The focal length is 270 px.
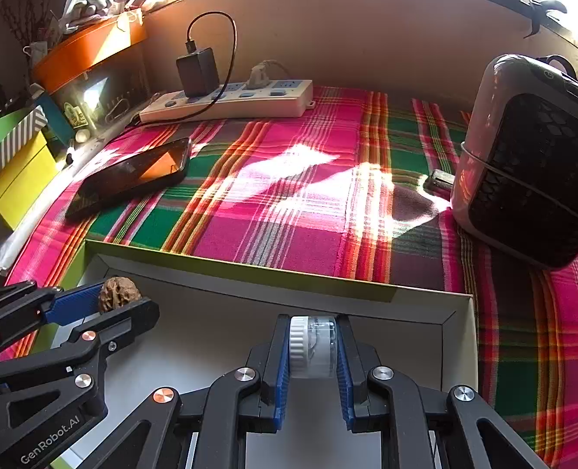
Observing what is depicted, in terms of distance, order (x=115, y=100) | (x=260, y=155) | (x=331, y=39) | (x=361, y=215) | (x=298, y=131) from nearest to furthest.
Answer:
(x=361, y=215), (x=260, y=155), (x=298, y=131), (x=331, y=39), (x=115, y=100)

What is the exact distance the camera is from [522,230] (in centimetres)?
12.1

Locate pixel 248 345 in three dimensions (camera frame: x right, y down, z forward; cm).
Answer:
(-2.2, 5.8, 13.1)

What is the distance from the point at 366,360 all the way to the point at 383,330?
53 mm

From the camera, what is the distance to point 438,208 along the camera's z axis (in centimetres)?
18.0

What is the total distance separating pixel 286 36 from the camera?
0.347 metres

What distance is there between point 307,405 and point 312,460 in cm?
2.9

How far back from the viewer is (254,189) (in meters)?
0.211

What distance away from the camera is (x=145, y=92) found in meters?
0.455

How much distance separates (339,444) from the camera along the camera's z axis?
0.308ft

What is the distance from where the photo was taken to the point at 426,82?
321 mm

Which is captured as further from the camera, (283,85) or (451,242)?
(283,85)

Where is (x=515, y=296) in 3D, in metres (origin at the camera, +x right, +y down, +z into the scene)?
(0.150, 0.038, 0.127)

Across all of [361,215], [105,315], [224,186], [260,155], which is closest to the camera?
[105,315]

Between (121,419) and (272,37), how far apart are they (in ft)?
1.647

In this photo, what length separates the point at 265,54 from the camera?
0.381 metres

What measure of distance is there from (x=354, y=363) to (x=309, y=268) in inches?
3.37

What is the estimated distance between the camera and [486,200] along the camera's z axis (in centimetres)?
12.9

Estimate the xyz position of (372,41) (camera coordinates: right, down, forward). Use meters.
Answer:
(0.116, -0.293, 0.310)

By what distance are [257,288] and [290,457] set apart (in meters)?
0.088

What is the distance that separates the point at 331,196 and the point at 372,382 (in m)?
0.149

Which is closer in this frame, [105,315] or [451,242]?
[105,315]

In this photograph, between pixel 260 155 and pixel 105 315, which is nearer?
pixel 105 315
